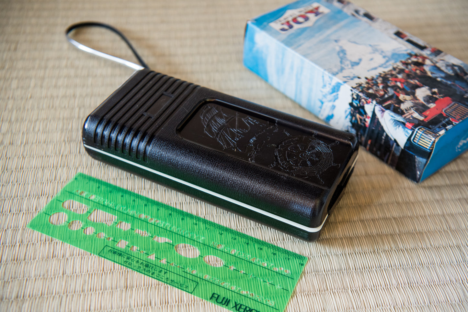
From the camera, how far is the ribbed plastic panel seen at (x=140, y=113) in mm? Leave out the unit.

373

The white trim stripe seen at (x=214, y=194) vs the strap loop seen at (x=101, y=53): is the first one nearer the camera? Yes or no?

Yes

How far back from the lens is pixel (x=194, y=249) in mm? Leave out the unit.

354

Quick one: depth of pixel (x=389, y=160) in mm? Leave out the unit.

402

